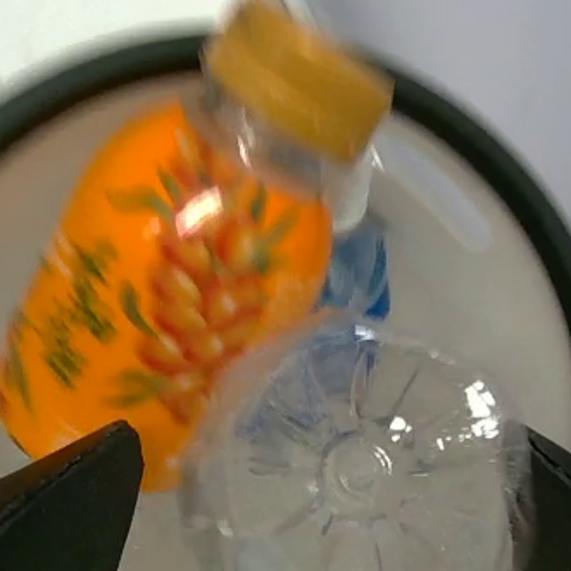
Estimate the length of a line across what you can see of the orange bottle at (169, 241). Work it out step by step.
Actual size: about 5.8 cm
Endpoints: (82, 184), (294, 323)
Size in the image = sqrt((294 - 82)^2 + (323 - 184)^2) = 254 px
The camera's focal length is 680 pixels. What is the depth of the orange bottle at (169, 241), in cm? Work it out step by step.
Depth = focal length * actual size / size in the image = 680 * 5.8 / 254 = 15.5 cm
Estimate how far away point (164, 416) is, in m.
0.16
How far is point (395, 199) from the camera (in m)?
0.20
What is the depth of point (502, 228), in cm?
19.2
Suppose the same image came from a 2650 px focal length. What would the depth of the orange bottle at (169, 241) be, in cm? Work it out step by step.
Depth = focal length * actual size / size in the image = 2650 * 5.8 / 254 = 60.5 cm
